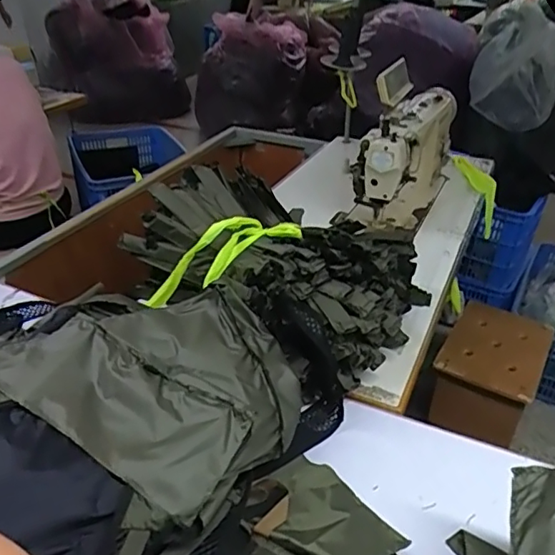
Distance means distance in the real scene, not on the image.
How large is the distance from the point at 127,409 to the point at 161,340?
0.385 feet

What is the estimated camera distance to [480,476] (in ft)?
2.31

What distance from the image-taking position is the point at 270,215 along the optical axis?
0.98 m

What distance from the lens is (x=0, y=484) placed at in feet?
1.62

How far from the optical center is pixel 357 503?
0.65m

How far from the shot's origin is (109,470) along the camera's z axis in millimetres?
548

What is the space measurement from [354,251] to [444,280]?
0.33m

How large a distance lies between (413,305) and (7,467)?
2.394 ft

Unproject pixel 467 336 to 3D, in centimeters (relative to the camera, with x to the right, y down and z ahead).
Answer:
(51.4, 16.0, 145.5)

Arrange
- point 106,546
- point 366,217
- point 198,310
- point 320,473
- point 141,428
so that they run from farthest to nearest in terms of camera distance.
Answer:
point 366,217 → point 198,310 → point 320,473 → point 141,428 → point 106,546

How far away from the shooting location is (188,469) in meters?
0.57

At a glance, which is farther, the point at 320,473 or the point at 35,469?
the point at 320,473

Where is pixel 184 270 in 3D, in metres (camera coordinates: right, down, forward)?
(-0.163, -0.012, 0.948)

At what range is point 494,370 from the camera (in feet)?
4.46

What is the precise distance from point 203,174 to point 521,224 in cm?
116.5

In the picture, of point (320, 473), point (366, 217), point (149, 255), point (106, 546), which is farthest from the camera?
point (366, 217)

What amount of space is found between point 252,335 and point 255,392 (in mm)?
92

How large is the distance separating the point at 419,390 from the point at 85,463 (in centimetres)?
111.6

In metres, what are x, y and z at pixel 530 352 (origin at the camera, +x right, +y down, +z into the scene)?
(0.670, 0.198, 1.425)

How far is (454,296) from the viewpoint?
1504 mm

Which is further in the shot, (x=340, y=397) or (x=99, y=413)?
(x=340, y=397)

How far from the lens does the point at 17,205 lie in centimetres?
161.4
